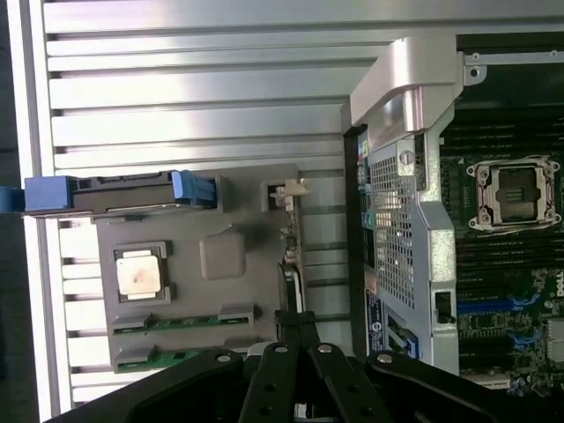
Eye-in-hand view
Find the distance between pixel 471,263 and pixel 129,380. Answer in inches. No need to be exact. around 15 in
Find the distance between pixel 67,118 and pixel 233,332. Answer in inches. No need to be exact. around 11 in
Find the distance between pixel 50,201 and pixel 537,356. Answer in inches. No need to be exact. around 19 in
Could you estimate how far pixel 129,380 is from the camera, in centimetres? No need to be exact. around 38 cm
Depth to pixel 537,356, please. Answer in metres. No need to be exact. around 0.37 m
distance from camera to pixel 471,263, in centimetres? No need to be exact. around 37 cm
